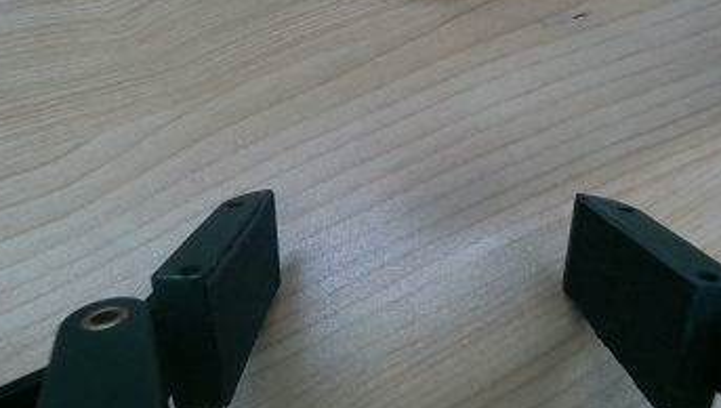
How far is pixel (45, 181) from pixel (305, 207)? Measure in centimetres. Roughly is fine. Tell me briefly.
7 centimetres or so.
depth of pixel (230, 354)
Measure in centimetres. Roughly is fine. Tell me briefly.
Close to 7 centimetres.
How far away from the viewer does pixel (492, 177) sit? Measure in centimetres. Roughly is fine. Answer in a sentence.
It's about 12 centimetres away.
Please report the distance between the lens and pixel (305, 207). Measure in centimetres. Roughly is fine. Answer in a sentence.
It's roughly 12 centimetres from the lens.
